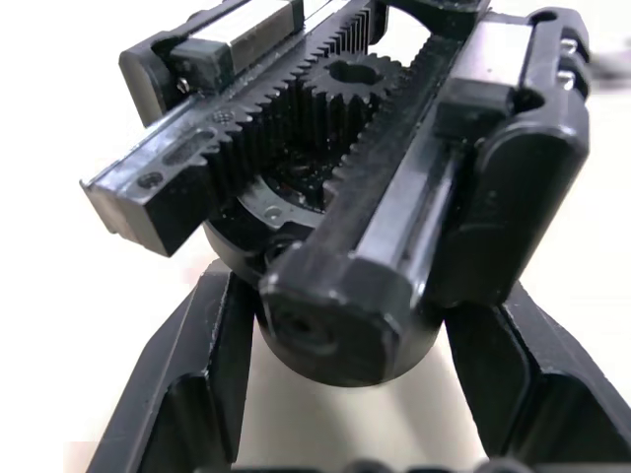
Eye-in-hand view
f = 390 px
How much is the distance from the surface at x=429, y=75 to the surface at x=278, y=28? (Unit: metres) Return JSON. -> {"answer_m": 0.028}
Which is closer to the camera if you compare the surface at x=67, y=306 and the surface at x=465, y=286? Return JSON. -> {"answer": "surface at x=465, y=286"}
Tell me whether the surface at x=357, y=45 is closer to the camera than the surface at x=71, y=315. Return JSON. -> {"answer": true}
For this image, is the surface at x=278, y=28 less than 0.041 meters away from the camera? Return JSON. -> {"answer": false}
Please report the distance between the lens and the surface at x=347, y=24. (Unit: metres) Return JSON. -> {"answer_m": 0.078}
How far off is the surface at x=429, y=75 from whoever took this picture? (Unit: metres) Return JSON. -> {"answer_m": 0.065}
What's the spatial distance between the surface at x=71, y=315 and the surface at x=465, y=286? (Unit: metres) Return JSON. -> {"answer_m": 0.104}
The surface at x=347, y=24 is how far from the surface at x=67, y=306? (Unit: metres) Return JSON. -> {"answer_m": 0.104}
